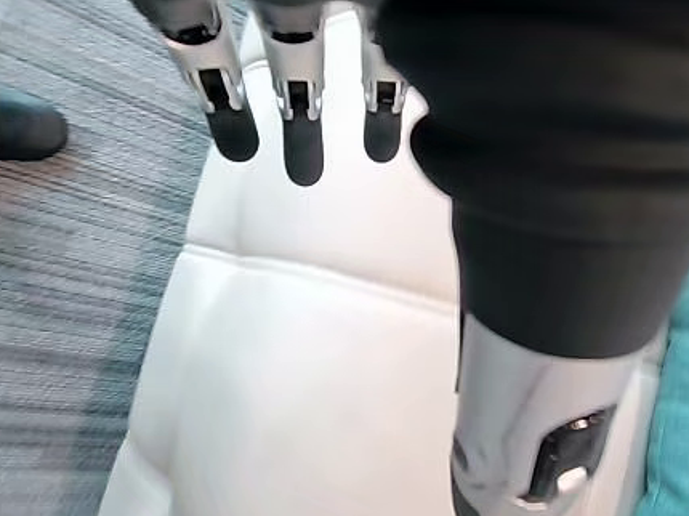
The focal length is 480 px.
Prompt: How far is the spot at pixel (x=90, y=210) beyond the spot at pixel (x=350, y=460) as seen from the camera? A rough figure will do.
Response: 250 millimetres

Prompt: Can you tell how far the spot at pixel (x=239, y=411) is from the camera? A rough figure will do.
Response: 348 millimetres

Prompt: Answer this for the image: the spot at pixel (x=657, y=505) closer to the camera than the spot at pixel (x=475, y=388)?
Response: no

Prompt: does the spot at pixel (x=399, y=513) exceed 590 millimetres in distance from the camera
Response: no

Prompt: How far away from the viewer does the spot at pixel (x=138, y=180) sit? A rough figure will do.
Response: 570 millimetres

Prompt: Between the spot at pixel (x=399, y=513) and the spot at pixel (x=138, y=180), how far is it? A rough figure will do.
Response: 450 millimetres

